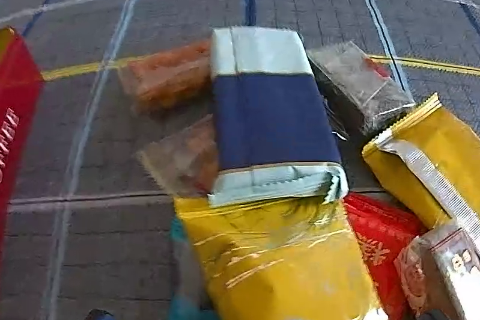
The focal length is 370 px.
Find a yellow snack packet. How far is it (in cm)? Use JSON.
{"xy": [294, 297], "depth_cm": 12.3}
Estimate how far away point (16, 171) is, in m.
0.189
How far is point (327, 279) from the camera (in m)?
0.130
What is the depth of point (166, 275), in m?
0.166
